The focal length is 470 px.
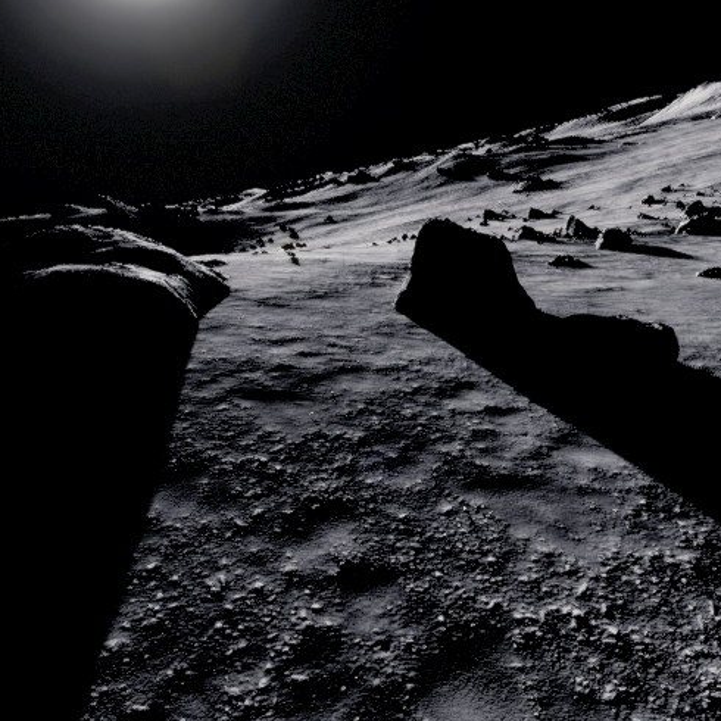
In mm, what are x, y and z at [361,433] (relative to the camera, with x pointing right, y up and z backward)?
(-9, -1143, -7495)

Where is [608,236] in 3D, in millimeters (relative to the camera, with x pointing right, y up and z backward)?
(13786, 6994, -27132)

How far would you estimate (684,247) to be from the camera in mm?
26455

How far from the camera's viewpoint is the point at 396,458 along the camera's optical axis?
694 centimetres

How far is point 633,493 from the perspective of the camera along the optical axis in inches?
247

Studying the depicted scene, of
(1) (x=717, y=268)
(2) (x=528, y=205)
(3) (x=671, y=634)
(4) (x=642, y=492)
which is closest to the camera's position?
(3) (x=671, y=634)

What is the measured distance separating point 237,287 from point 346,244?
161 feet

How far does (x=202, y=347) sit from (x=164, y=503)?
506 centimetres

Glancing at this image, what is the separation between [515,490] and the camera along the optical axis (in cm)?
635

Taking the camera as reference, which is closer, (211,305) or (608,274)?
(211,305)

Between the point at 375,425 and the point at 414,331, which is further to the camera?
the point at 414,331

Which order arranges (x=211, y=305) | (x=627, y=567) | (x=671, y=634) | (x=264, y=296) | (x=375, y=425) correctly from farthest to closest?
1. (x=264, y=296)
2. (x=211, y=305)
3. (x=375, y=425)
4. (x=627, y=567)
5. (x=671, y=634)

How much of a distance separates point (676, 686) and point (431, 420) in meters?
4.35

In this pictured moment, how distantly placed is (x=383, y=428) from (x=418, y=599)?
3056 millimetres

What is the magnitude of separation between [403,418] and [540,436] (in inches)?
82.7

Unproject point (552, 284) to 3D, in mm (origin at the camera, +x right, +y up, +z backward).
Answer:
(7001, 2807, -17743)

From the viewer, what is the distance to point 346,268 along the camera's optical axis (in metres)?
20.3

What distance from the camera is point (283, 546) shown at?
214 inches

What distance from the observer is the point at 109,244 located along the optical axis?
1500 cm

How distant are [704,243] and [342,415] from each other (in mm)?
28699

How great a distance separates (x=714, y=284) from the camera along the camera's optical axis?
17198 mm

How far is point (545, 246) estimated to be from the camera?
29.4 m

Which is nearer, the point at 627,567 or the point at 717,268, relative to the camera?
the point at 627,567
